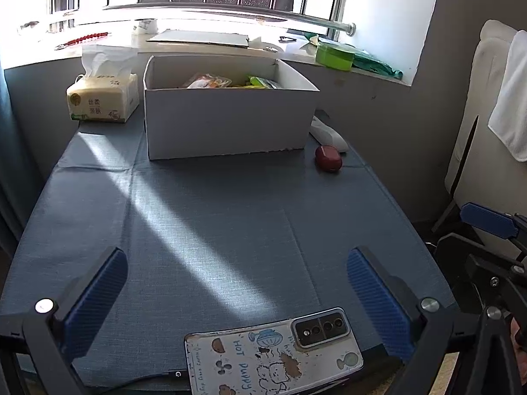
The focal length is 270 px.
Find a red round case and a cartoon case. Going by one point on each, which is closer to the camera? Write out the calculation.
Red round case: pixel (328, 158), depth ≈ 44.0 cm
Cartoon case: pixel (272, 356), depth ≈ 19.4 cm
Comparison: 19.4 < 44.0
Closer to the camera: cartoon case
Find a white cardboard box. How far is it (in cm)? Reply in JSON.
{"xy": [227, 118], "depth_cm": 40.6}
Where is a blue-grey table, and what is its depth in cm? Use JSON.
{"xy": [210, 218], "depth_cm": 33.4}
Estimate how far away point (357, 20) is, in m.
0.91
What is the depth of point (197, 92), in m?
0.36
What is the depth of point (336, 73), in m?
0.62
